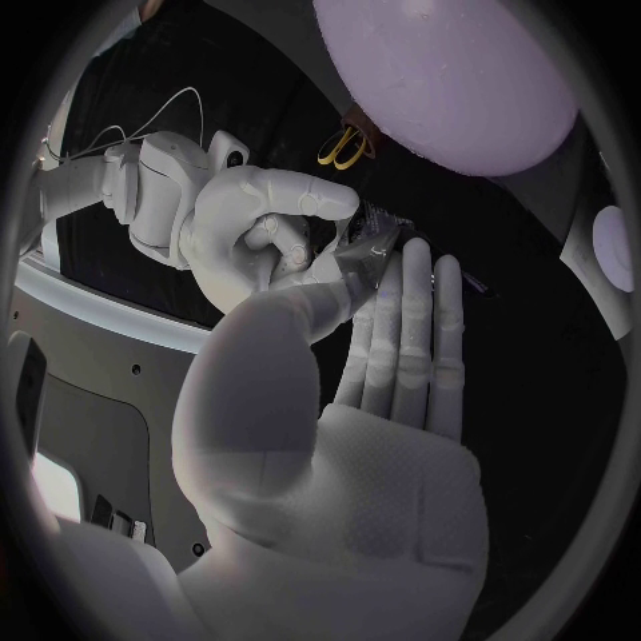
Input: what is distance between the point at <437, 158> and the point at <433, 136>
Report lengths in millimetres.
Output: 20 millimeters
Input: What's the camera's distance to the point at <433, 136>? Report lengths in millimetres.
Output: 61 millimeters
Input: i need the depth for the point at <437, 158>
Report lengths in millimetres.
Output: 76 millimeters
